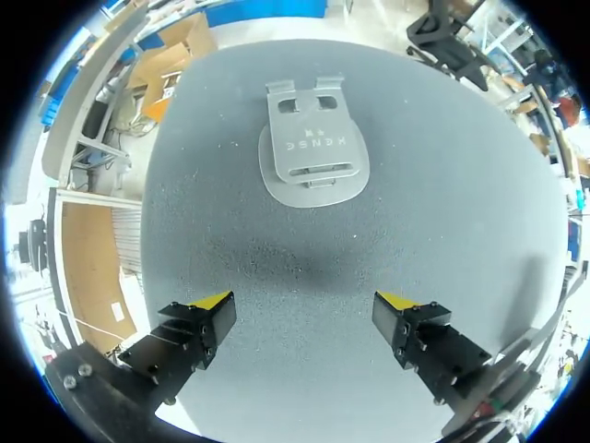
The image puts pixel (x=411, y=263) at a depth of 145 mm.
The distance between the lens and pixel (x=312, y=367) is 143 mm.
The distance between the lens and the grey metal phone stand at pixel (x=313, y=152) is 123 mm.
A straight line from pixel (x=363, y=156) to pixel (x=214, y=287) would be 162 mm long.
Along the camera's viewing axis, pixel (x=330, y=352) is 144 mm out.
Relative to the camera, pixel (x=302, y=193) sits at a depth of 141 mm.
